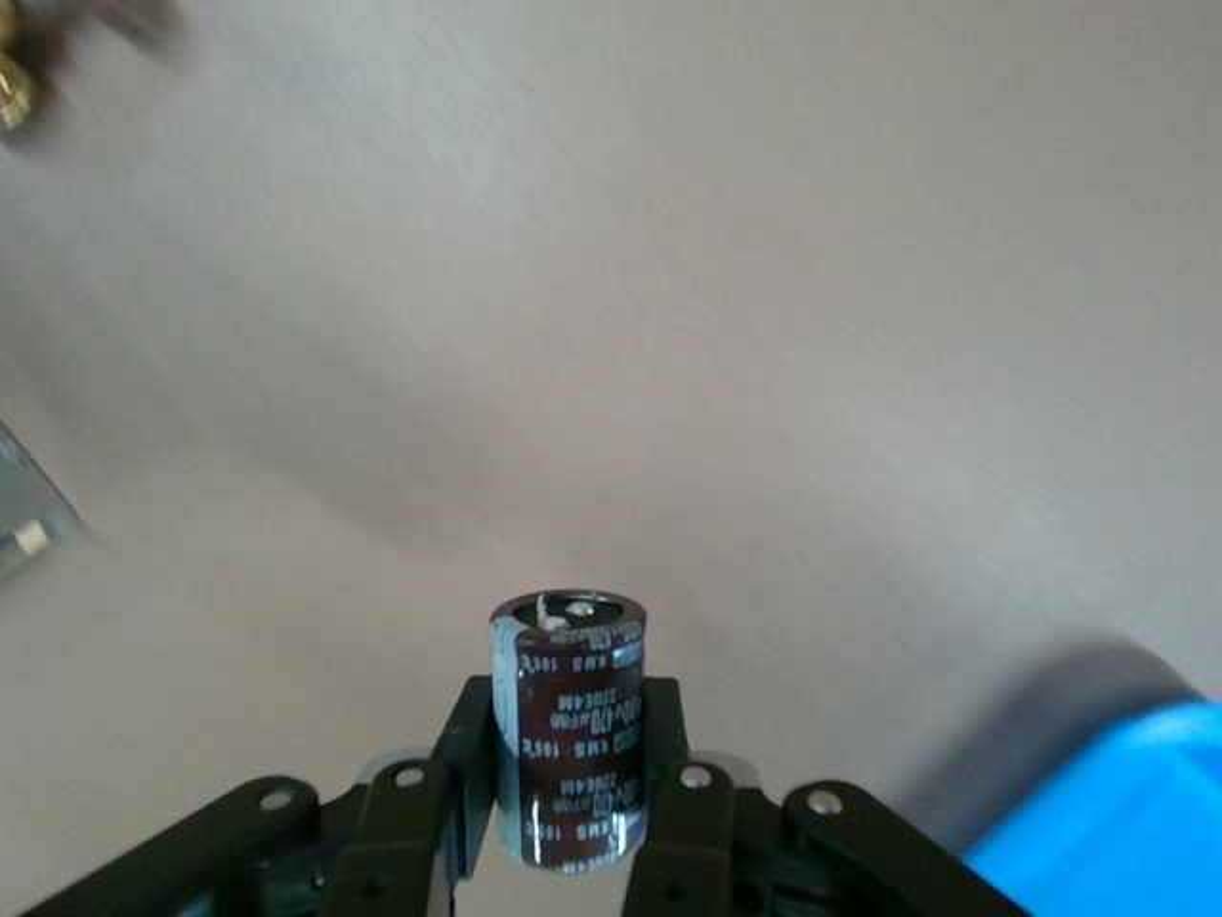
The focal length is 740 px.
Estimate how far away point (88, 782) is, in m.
0.28
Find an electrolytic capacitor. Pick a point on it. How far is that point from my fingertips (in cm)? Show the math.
Where the fingertips would meet: pixel (570, 746), depth ~ 16.4 cm
Electrolytic capacitor: pixel (566, 728), depth ~ 13.2 cm
Forward = object depth - fingertip depth = 13.2 - 16.4 = -3.2 cm
Right of the fingertips ~ 0.1 cm
Down from the fingertips ~ -1.5 cm
Straight-line distance = sqrt(forward**2 + right**2 + down**2) = sqrt((-3.2)**2 + 0.1**2 + (-1.5)**2) = 3.5 cm
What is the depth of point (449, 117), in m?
0.23
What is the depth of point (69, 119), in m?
0.23
